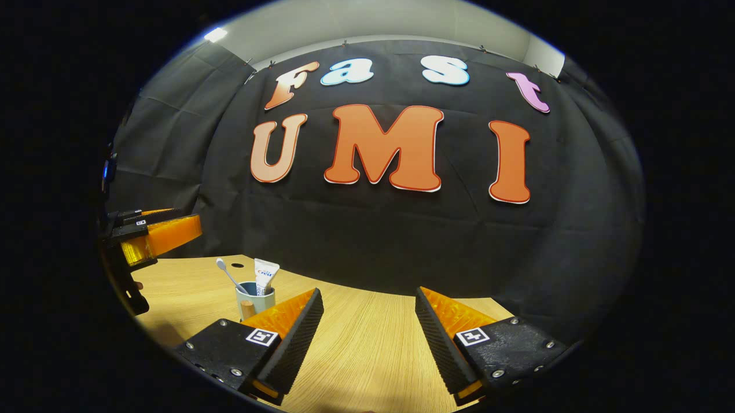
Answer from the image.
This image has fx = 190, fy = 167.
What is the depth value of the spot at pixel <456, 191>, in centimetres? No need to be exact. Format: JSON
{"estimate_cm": 43}
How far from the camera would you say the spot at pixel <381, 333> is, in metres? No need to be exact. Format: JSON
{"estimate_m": 0.28}
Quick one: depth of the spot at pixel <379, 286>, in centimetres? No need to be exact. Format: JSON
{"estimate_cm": 50}
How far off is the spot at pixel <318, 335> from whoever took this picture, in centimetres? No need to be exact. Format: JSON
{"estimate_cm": 25}
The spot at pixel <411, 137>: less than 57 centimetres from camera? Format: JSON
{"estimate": true}
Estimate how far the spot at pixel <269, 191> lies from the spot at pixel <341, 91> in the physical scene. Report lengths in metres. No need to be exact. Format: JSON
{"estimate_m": 0.44}
